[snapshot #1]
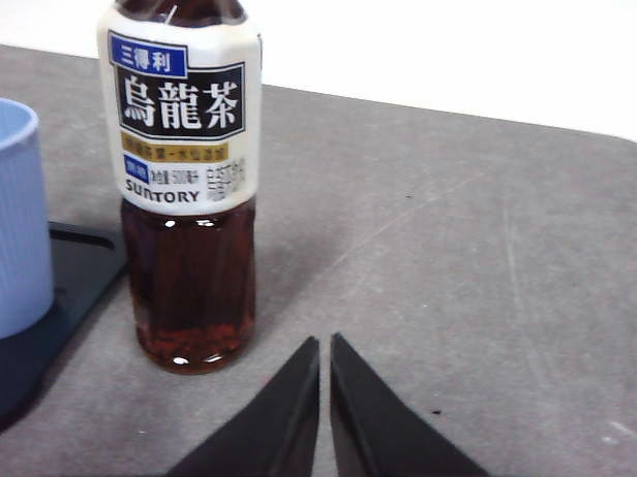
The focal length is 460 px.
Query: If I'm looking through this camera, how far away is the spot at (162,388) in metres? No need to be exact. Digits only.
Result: 0.24
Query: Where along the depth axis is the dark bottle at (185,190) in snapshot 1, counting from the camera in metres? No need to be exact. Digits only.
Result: 0.19
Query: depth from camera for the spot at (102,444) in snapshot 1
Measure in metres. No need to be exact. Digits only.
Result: 0.21
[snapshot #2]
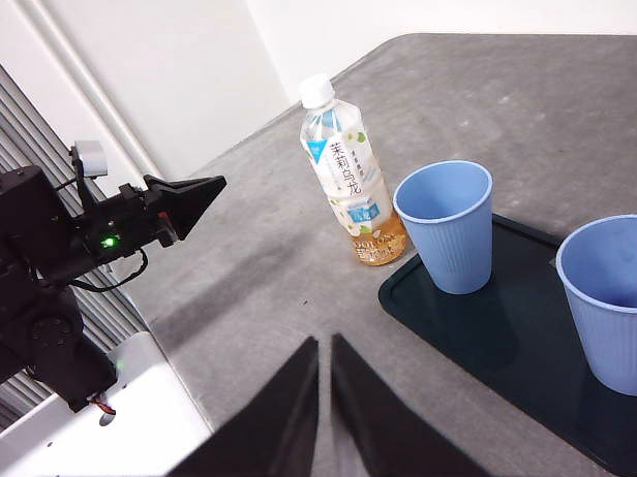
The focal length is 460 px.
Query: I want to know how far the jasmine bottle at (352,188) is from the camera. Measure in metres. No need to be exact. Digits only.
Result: 0.43
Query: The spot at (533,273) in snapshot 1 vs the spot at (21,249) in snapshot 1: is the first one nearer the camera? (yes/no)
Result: no
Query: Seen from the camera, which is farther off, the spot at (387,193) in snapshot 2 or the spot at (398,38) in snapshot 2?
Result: spot at (398,38) in snapshot 2
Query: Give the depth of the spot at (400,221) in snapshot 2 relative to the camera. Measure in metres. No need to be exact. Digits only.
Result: 0.49
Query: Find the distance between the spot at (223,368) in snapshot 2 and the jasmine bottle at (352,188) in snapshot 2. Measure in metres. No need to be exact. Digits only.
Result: 0.23
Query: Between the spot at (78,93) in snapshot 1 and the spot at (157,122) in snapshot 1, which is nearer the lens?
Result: spot at (157,122) in snapshot 1
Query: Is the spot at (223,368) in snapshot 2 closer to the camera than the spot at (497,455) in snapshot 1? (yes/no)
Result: no
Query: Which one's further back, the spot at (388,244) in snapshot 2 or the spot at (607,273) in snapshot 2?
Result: spot at (388,244) in snapshot 2
